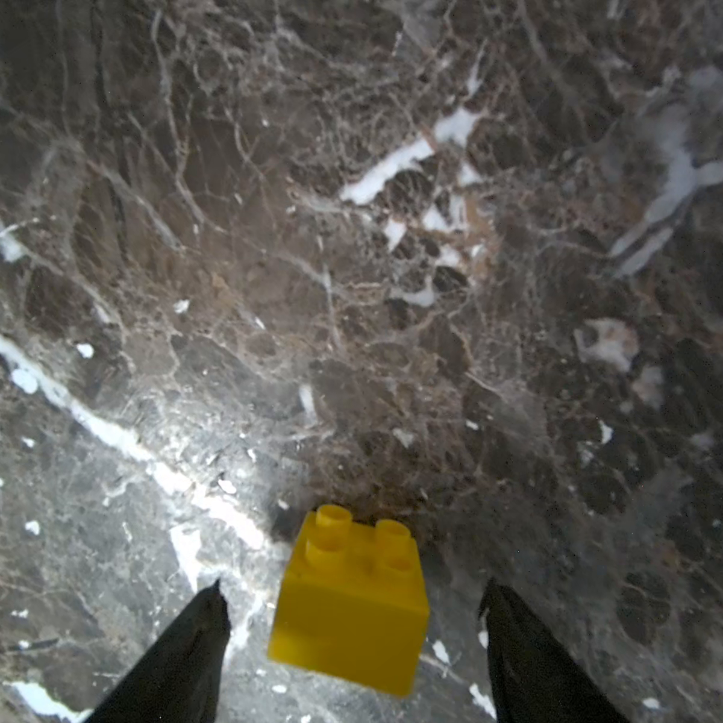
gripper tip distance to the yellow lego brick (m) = 0.010
